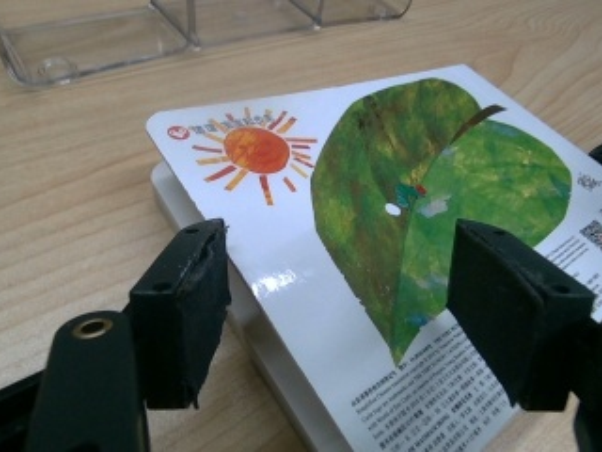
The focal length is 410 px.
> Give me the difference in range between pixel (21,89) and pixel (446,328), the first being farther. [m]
0.073 m
